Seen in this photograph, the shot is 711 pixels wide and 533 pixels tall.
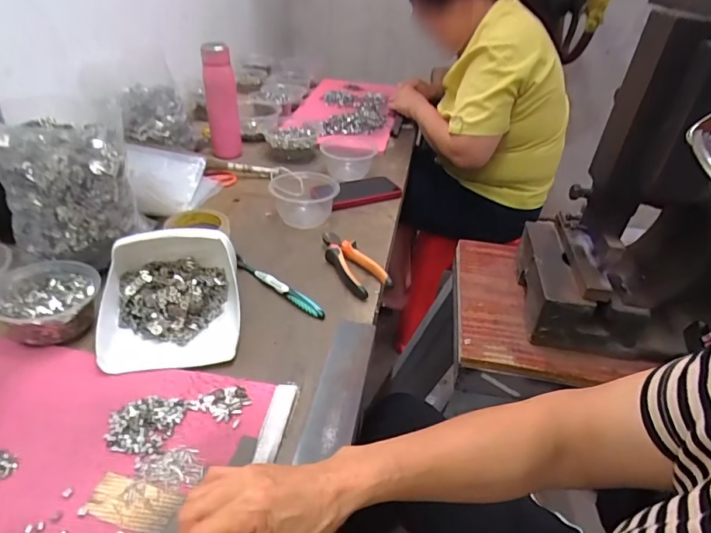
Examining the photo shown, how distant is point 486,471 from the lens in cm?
37.8

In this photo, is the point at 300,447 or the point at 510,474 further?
the point at 300,447

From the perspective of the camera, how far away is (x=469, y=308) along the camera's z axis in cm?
67.6

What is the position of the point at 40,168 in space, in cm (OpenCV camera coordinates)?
(-36.1, -11.3, 52.4)

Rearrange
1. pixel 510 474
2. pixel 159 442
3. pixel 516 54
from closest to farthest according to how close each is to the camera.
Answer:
pixel 510 474
pixel 159 442
pixel 516 54

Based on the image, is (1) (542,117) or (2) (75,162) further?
(1) (542,117)

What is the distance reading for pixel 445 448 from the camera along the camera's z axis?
0.381m

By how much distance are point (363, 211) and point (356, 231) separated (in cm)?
8.1

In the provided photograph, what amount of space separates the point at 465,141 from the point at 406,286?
23.67 inches

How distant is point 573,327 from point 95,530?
1.831 ft

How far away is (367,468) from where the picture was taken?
35.7cm

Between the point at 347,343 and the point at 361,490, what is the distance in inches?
8.49

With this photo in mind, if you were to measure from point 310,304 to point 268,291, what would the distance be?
72 millimetres

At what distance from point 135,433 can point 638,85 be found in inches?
25.44

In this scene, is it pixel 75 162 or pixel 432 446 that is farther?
pixel 75 162

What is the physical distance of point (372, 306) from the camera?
1.999ft

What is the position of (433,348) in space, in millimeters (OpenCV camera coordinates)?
(168, 175, 982)

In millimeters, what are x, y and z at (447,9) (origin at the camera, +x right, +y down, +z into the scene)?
(228, -635, 1128)

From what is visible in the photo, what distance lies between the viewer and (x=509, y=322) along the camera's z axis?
65.6cm

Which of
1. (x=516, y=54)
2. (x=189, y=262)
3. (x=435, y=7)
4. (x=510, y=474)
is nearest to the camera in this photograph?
(x=510, y=474)

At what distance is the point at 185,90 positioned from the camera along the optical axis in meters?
1.190

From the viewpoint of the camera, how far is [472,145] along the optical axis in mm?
1025

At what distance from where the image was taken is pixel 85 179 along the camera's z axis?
540 millimetres
